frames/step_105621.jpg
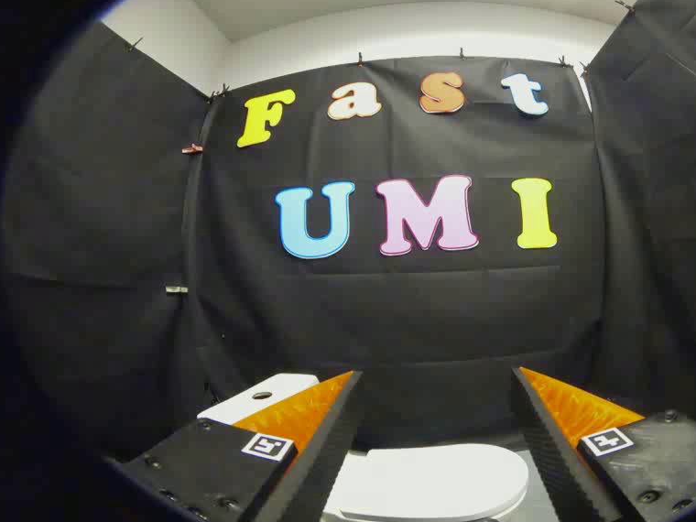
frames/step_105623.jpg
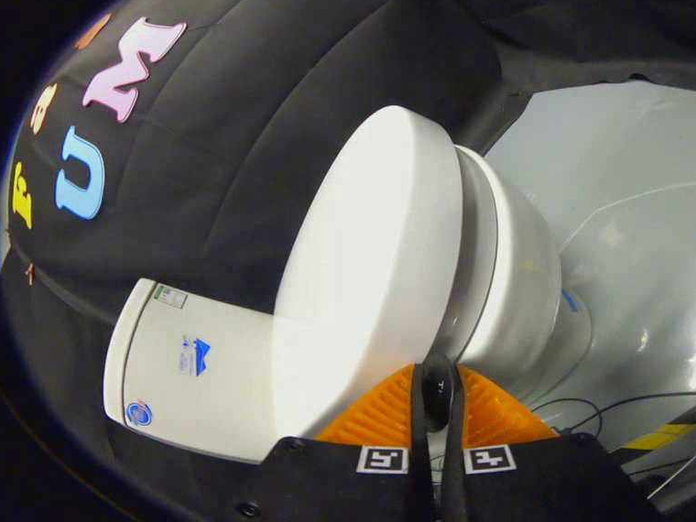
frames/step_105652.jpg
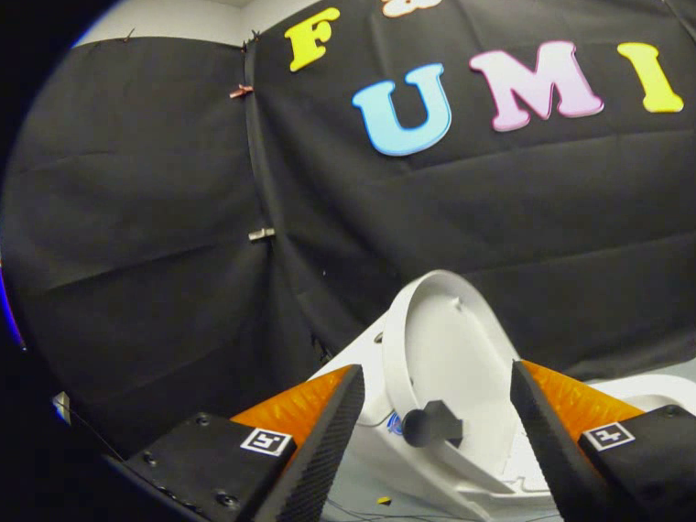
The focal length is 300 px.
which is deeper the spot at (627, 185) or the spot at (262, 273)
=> the spot at (262, 273)
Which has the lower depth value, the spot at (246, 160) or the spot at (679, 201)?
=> the spot at (679, 201)
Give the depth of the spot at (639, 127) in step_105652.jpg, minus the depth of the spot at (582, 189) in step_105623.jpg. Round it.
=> 7 centimetres
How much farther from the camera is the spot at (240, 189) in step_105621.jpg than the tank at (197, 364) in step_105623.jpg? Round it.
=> 81 centimetres
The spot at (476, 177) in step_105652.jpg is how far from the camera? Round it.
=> 75 centimetres
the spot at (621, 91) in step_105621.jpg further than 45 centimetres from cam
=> yep
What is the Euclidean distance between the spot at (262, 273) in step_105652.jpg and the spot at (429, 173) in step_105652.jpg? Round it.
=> 68 centimetres
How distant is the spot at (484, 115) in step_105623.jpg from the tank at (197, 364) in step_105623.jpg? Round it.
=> 100 centimetres
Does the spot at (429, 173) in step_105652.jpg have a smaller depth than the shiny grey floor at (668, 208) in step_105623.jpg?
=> nope
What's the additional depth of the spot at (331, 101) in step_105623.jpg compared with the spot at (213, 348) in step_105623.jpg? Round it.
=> 22 centimetres
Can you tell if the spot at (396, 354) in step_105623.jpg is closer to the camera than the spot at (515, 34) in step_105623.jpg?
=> yep
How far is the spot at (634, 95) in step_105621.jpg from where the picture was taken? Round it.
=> 61 centimetres
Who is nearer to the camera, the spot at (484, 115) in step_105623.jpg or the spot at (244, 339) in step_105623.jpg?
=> the spot at (244, 339) in step_105623.jpg
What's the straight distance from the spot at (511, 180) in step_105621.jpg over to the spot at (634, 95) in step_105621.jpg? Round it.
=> 76 centimetres
